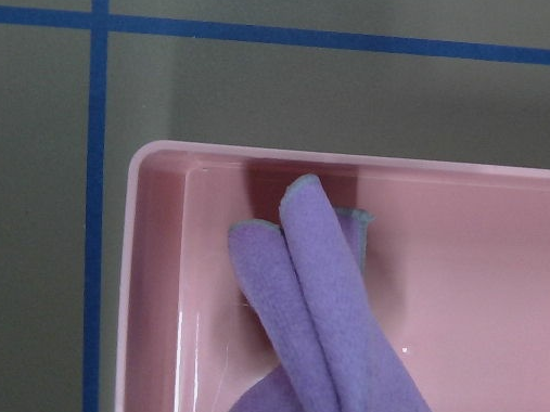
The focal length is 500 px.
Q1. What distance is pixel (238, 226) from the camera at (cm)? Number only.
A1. 22.7

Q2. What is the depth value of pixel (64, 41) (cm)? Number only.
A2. 30.9

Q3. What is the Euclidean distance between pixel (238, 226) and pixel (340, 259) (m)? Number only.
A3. 0.049

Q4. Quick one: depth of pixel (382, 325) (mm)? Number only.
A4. 330

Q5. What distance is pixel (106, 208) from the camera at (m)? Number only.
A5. 0.319

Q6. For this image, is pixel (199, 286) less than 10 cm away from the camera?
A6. No

